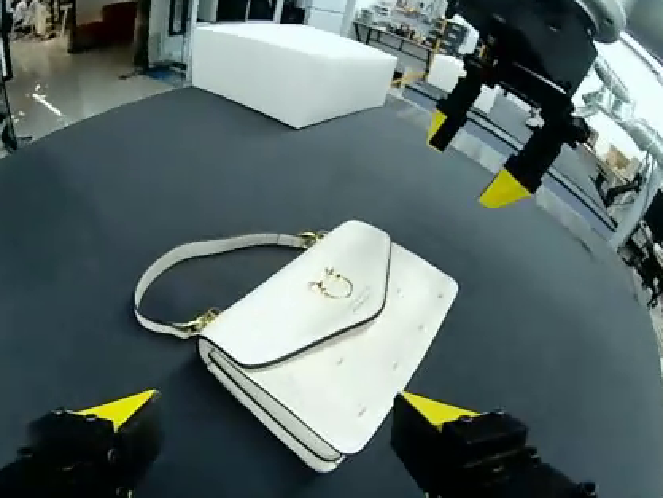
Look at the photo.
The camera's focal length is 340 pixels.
I want the depth gap: how far behind pixel (x=376, y=312) is pixel (x=385, y=43)? Give it in m. 4.632 meters
Tell me if pixel (x=210, y=360) is farther away than the small gold clasp at (x=331, y=285). Write 1 for yes and 0 for no. 0
whats closer to the camera pixel (x=299, y=153) or pixel (x=461, y=121) pixel (x=461, y=121)
Report the depth value at pixel (x=10, y=282). Give it in m. 0.222 meters
Can you tell how far pixel (x=102, y=244) is from the camera? Give it in m. 0.296 meters
The small gold clasp at (x=331, y=285) and pixel (x=461, y=121): distance? Give it in m. 0.206 meters
